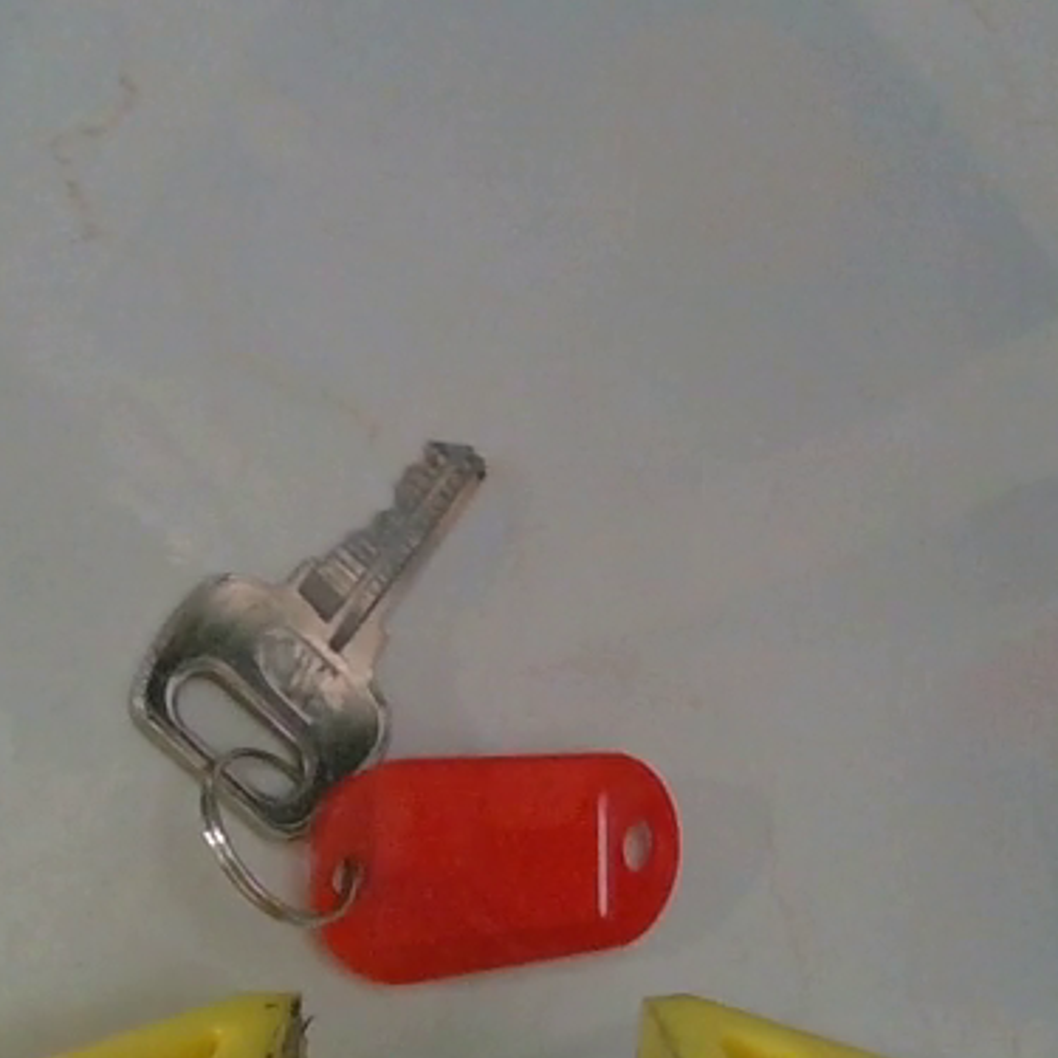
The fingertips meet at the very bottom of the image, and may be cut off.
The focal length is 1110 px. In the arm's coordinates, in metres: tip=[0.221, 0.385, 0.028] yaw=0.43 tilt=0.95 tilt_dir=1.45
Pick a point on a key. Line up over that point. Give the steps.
Key: at (294, 650)
Going straight down, the gripper lands at: (371, 1035)
Error right in the picture ≈ -0.011 m
Error up in the picture ≈ 0.037 m
Picture right, in the arm's axes = (cos(yaw), sin(yaw)) = (cos(0.43), sin(0.43)) = (0.909, 0.417)
Picture up, in the arm's axes = (-sin(yaw), cos(yaw)) = (-0.417, 0.909)
Move = error right × picture right + error up × picture up = -0.011 × (0.909, 0.417) + 0.037 × (-0.417, 0.909) = (-0.025, 0.029) m
New position = tip + move = (0.221, 0.385) + (-0.025, 0.029) = (0.196, 0.414) m
Distance to move = √((-0.025)² + 0.029²) = 0.038 m
Lined up to begin with (within 0.02 m)? 0.038 ≥ 0.02, so no
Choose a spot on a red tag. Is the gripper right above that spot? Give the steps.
Red tag: at (500, 861)
Going straight down, the gripper lands at: (371, 1035)
Error right in the picture ≈ 0.012 m
Error up in the picture ≈ 0.017 m
Picture right, in the arm's axes = (cos(yaw), sin(yaw)) = (cos(0.43), sin(0.43)) = (0.909, 0.417)
Picture up, in the arm's axes = (-sin(yaw), cos(yaw)) = (-0.417, 0.909)
Move = error right × picture right + error up × picture up = 0.012 × (0.909, 0.417) + 0.017 × (-0.417, 0.909) = (0.004, 0.020) m
New position = tip + move = (0.221, 0.385) + (0.004, 0.020) = (0.225, 0.405) m
Distance to move = √(0.004² + 0.020²) = 0.02040 m
Lined up (within 0.02 m)? 0.02040 ≥ 0.02, so no
